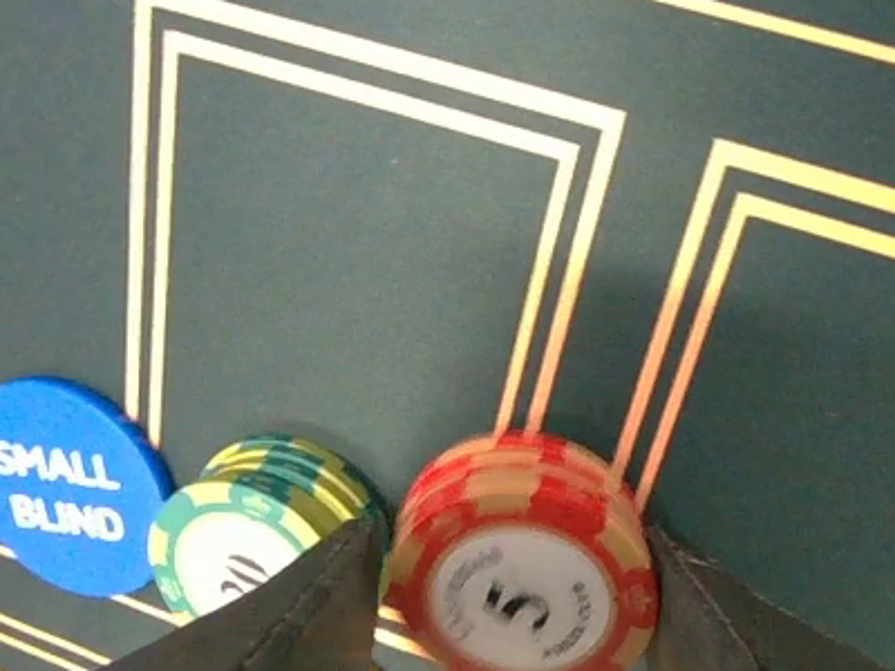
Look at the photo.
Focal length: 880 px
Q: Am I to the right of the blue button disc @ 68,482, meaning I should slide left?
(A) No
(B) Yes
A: (B)
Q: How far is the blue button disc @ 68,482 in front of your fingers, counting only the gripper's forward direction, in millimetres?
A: 23 mm
